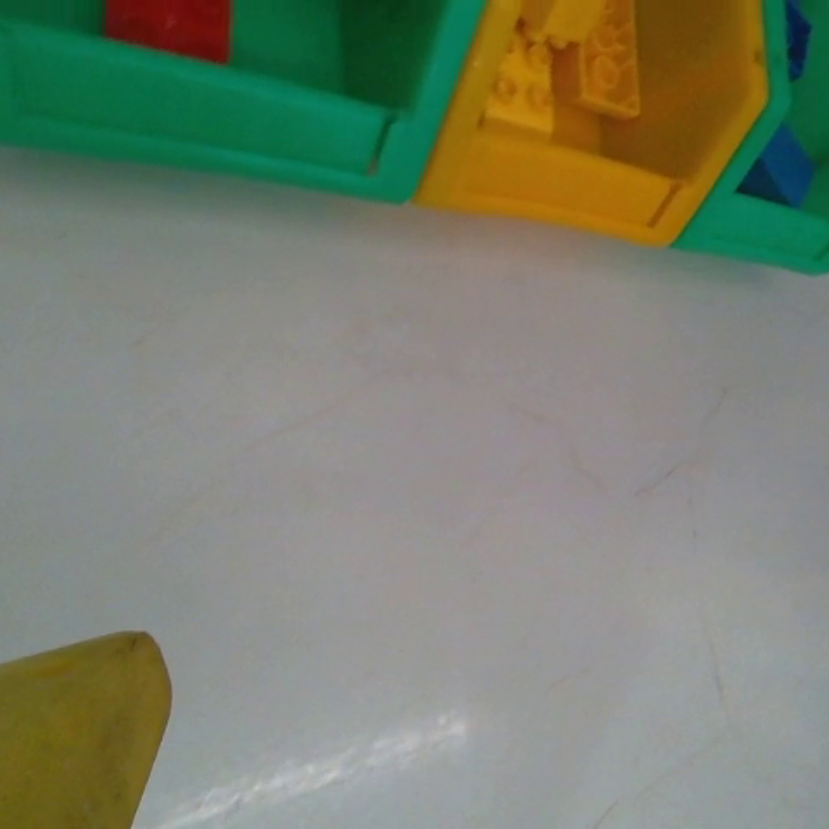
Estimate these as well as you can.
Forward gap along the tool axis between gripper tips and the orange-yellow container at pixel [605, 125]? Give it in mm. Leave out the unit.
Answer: 256
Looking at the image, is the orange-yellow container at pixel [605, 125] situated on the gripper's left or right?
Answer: right
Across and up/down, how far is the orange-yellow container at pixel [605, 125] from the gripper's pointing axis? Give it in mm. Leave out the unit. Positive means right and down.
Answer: 46, -57
